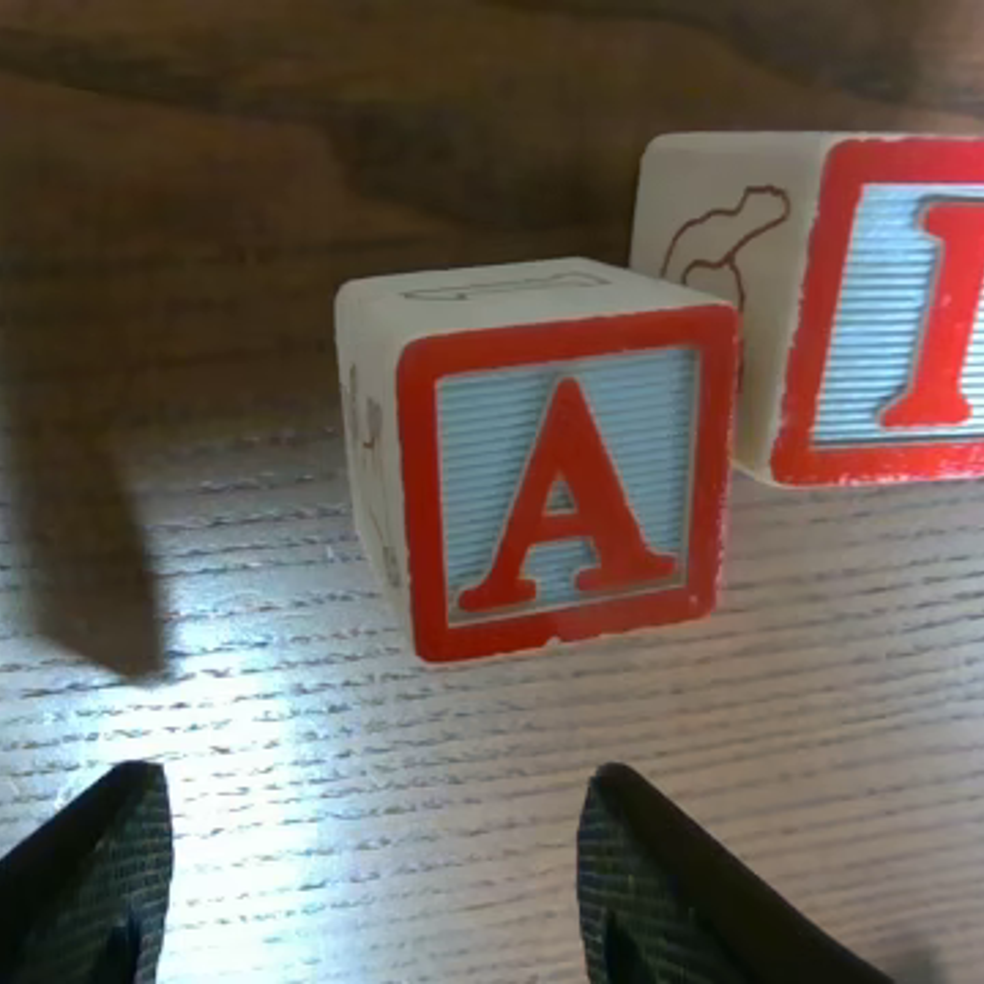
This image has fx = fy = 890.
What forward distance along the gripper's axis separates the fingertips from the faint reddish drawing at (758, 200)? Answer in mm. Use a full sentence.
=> To be level with the faint reddish drawing at (758, 200), the gripper must still advance 9 mm.
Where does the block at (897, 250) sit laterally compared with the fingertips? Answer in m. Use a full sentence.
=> Laterally, the block at (897, 250) lies away from the gripper tips by 0.045 m to the right.
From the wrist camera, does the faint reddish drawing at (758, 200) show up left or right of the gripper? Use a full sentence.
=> To center on the faint reddish drawing at (758, 200), the arm must translate right.
